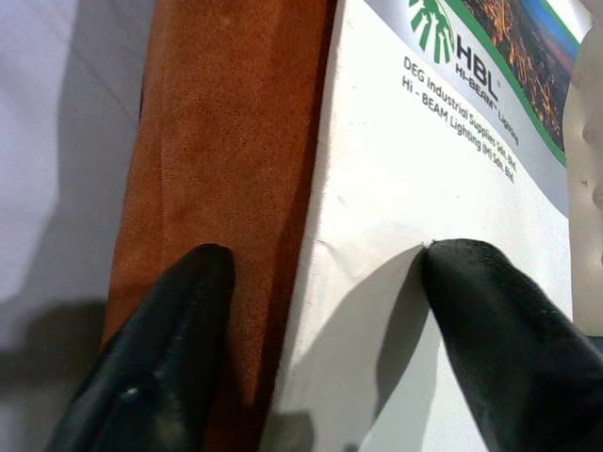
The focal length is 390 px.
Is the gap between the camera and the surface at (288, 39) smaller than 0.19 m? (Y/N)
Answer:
Y.
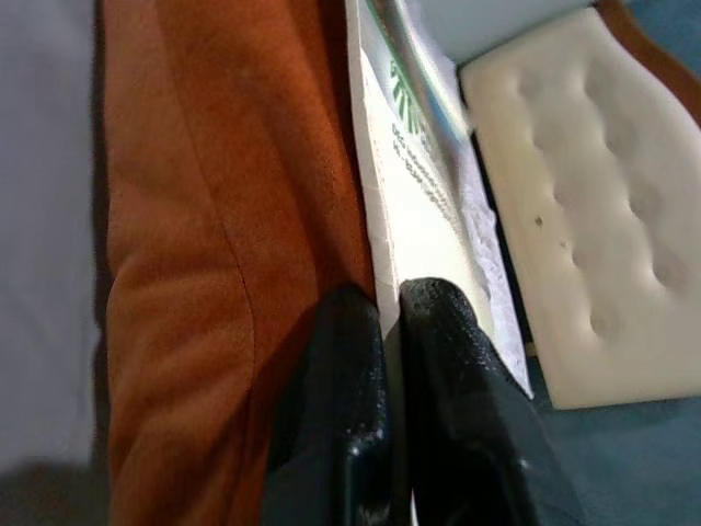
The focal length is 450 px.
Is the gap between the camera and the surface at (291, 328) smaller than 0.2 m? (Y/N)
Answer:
Y.
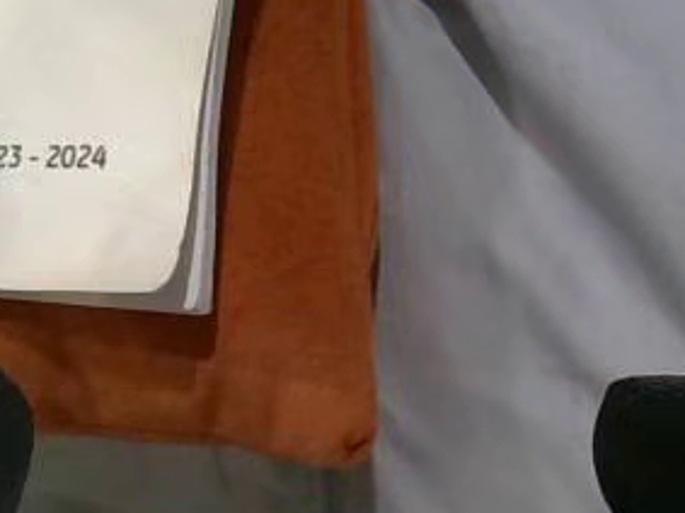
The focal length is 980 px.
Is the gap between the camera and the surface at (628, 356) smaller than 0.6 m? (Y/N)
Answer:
Y.
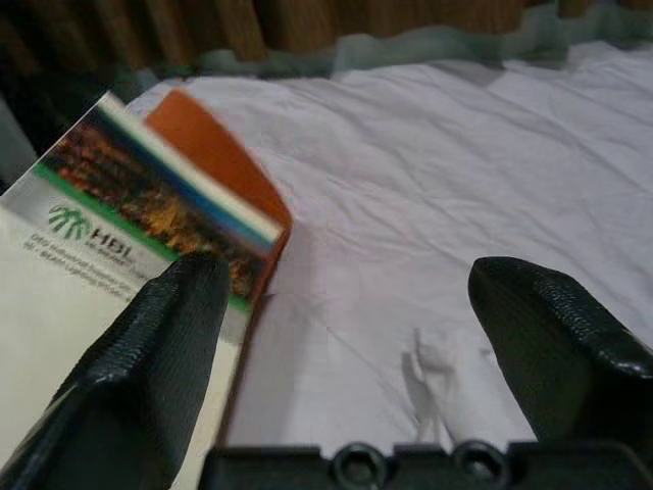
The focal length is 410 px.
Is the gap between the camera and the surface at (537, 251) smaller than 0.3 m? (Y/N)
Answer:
N.
